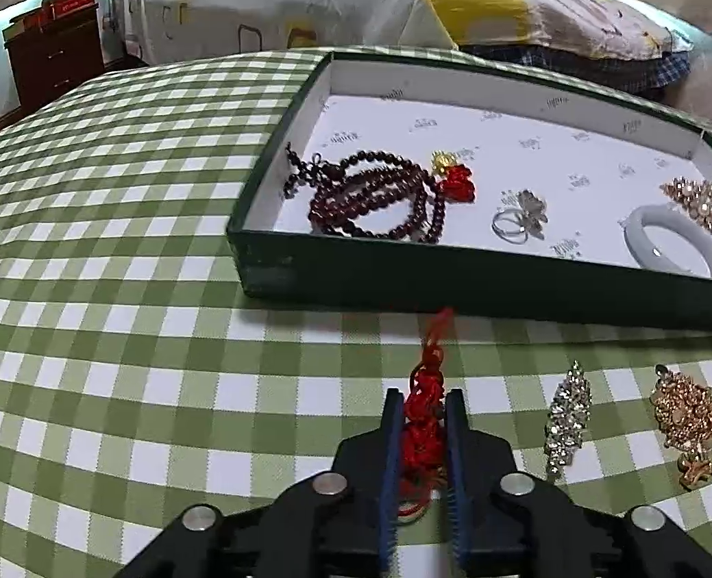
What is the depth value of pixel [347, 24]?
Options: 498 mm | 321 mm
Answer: 498 mm
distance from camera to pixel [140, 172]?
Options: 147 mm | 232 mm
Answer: 232 mm
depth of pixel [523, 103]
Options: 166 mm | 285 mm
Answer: 285 mm
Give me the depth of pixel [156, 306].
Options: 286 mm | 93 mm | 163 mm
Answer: 163 mm
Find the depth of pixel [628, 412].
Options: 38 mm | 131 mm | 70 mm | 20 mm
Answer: 131 mm
